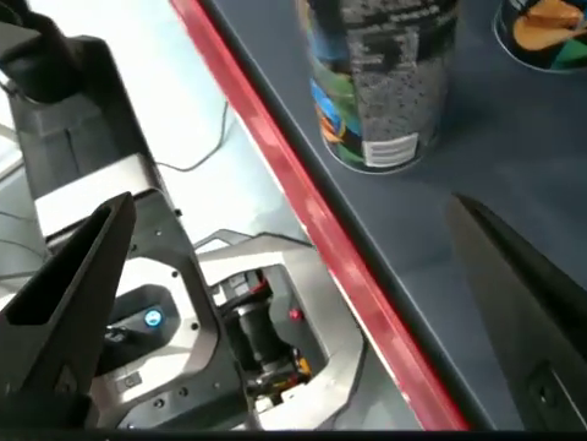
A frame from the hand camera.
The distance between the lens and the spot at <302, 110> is 0.261 metres.
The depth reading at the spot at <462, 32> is 0.247 metres.
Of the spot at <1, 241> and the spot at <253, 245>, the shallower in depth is the spot at <253, 245>.
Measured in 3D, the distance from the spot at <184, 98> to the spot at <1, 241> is 0.963 metres.
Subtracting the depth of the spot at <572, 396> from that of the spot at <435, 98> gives 0.091 metres.
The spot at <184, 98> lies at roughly 1.471 metres from the camera.
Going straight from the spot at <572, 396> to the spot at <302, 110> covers 0.216 metres.
